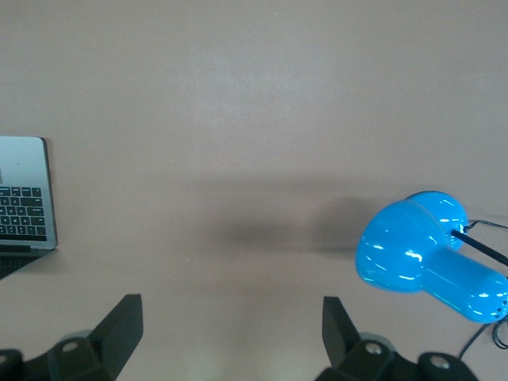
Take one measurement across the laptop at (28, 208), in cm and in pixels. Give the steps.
Real size ≈ 22.5 cm
Opposite edges: (28, 136), (28, 263)
Size in pixels = 263 − 136 = 127 px
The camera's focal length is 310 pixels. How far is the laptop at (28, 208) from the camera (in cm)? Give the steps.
Distance = focal length × real size / size in pixels = 310 × 22.5 / 127 = 54.9 cm
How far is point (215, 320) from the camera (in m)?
0.613
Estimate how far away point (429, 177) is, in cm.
54.6
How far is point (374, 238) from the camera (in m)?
0.339
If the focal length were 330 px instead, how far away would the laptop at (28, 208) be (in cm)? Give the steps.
Distance = focal length × real size / size in pixels = 330 × 22.5 / 127 = 58.5 cm
